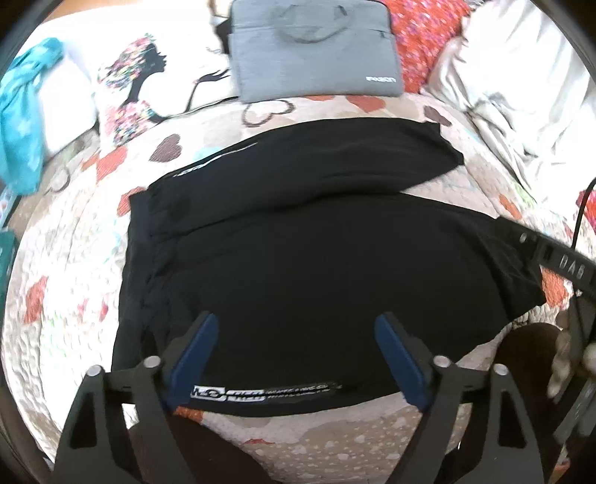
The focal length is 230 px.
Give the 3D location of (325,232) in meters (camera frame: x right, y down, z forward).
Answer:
(0.027, -0.018, 0.217)

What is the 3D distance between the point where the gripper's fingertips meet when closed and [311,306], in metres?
0.06

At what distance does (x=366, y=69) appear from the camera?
369mm

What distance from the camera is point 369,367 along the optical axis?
6.36 inches

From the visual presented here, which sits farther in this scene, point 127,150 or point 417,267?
point 127,150

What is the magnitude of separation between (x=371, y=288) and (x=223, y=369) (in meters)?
0.14

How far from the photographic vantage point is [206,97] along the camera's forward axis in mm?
374

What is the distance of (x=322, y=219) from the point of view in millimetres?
223

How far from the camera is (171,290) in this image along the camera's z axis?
0.19 metres

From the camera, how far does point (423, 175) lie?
0.27 m

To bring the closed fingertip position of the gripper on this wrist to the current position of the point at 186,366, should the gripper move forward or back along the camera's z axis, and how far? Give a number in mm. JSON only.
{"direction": "back", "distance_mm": 57}

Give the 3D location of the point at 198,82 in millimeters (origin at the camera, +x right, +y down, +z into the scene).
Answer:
(-200, -344, 342)

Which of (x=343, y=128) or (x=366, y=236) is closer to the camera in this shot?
(x=366, y=236)

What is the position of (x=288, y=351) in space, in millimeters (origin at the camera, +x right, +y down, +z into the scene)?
(-7, 78, 169)

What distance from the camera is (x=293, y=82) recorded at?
14.98 inches

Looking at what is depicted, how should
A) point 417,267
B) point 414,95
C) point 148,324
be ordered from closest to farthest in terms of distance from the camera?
point 148,324, point 417,267, point 414,95

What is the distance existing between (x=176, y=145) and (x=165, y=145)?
2.6 cm

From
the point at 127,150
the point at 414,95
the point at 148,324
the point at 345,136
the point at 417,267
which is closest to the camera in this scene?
the point at 148,324

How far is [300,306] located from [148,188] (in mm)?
281

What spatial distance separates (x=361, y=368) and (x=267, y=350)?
0.08 metres

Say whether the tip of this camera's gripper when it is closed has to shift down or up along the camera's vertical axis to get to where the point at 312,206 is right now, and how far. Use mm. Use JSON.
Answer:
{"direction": "up", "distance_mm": 80}

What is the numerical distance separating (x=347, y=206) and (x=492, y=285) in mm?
187

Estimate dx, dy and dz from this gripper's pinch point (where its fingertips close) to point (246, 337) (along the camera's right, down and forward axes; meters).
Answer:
(-0.040, 0.035, 0.042)

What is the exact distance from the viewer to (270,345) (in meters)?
0.17

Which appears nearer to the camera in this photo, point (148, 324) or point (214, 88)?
point (148, 324)

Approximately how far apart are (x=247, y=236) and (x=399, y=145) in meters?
0.26

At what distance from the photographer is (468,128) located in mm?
361
